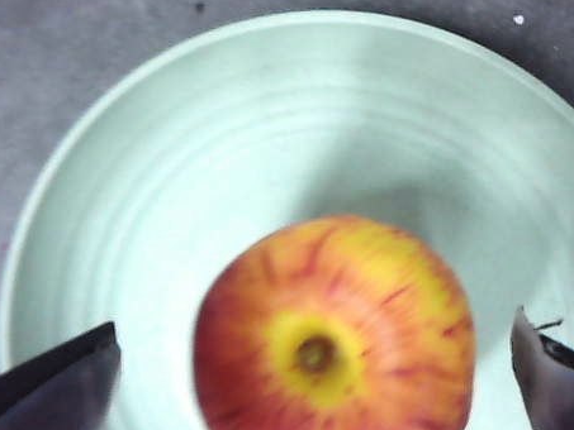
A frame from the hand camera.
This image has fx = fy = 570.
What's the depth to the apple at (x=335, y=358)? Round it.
around 12 centimetres
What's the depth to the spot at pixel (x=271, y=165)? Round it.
around 19 centimetres
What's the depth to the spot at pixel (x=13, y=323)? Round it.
around 19 centimetres
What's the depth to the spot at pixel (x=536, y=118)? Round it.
around 16 centimetres
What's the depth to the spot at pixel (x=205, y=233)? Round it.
around 20 centimetres
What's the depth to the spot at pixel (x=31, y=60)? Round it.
around 22 centimetres
